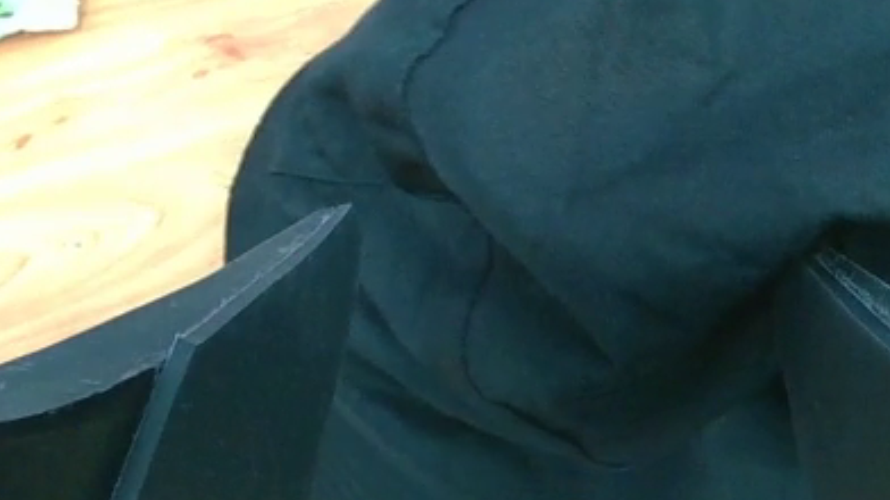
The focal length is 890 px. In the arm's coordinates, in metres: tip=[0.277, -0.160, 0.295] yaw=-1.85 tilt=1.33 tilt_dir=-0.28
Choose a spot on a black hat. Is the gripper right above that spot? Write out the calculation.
Black hat: pixel (777, 17)
Spot straight below the gripper: (563, 243)
Error right in the image ≈ 0.033 m
Error up in the image ≈ 0.029 m
Image right, in the arm's axes = (cos(yaw), sin(yaw)) = (cos(-1.85), sin(-1.85)) = (-0.276, -0.961)
Image up, in the arm's axes = (-sin(yaw), cos(yaw)) = (0.961, -0.276)
Move = error right × image right + error up × image up = 0.033 × (-0.276, -0.961) + 0.029 × (0.961, -0.276) = (0.019, -0.040) m
Target = tip + move = (0.277, -0.160) + (0.019, -0.040) = (0.296, -0.200) m
Length of the move = √(0.019² + (-0.040)²) = 0.044 m
Lined up (within 0.02 m)? 0.044 ≥ 0.02, so no
